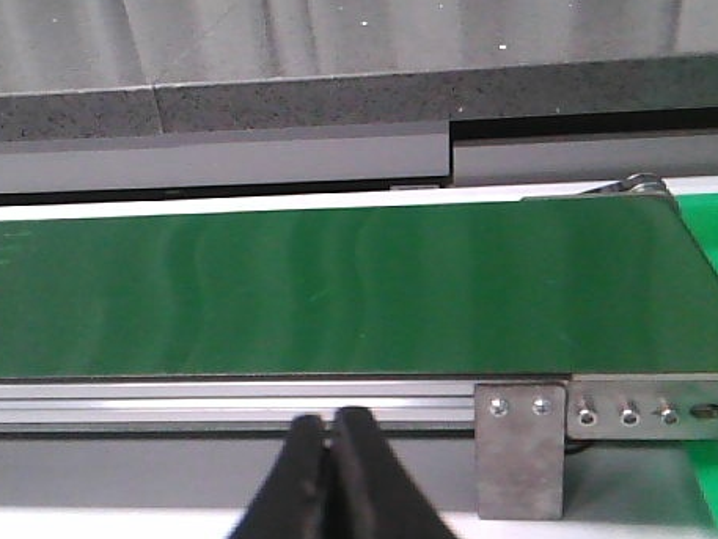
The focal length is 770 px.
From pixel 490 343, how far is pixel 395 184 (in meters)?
0.33

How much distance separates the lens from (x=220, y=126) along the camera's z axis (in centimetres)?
58.6

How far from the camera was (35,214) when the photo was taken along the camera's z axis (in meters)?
0.61

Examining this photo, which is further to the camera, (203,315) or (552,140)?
(552,140)

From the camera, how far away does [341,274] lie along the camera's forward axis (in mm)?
366

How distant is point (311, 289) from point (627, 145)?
33.9 cm

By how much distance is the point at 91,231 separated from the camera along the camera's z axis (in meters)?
0.42

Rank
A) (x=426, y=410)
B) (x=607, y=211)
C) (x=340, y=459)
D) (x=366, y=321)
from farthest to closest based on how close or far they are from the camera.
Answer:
1. (x=607, y=211)
2. (x=366, y=321)
3. (x=426, y=410)
4. (x=340, y=459)

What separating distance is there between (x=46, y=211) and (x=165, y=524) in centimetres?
37.1

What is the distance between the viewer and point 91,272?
38.4cm

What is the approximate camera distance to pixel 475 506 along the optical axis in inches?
12.98

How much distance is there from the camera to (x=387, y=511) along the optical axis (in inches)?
3.31

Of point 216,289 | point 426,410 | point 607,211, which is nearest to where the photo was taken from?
point 426,410

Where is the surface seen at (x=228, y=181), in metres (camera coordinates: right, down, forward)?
(-0.106, -0.072, 0.626)

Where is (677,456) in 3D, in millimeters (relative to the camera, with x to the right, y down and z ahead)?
(138, 81, 347)

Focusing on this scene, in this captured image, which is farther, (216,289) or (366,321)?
(216,289)

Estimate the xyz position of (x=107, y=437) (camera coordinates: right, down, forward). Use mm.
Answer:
(-124, 83, 378)

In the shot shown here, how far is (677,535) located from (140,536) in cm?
21.7

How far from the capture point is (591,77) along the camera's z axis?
54.8cm

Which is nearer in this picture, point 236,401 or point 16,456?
point 236,401

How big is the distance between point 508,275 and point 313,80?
0.27 metres

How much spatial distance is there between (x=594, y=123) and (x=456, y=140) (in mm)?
103

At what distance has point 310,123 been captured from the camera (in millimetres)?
579
